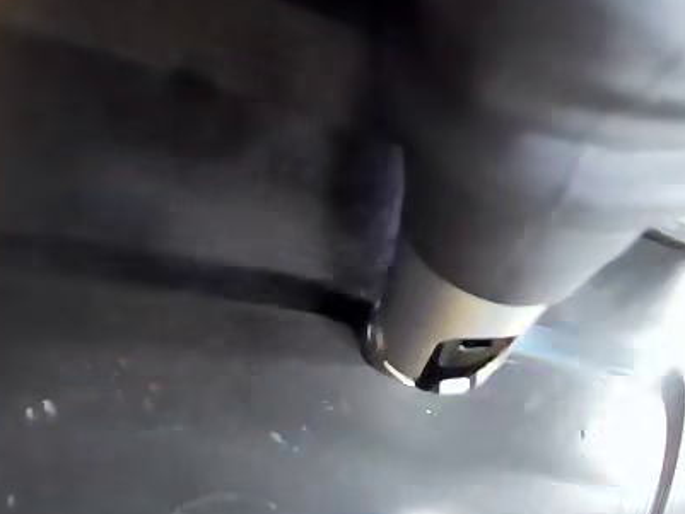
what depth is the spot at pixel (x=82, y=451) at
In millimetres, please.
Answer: 110
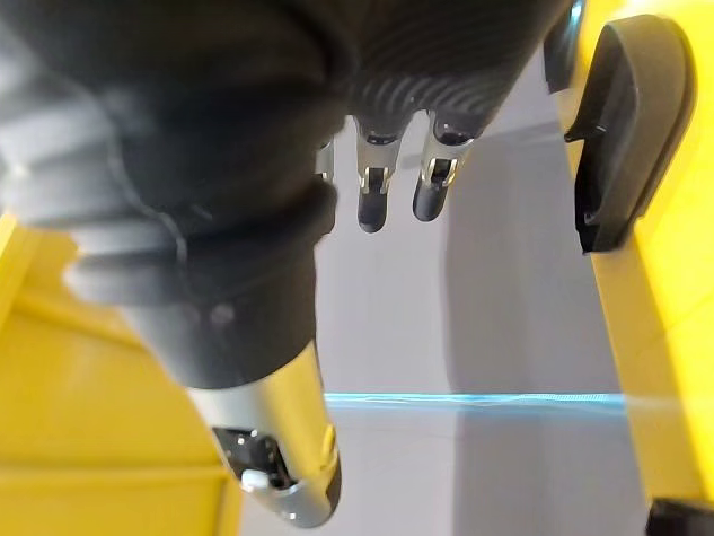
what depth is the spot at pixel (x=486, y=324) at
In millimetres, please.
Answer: 804
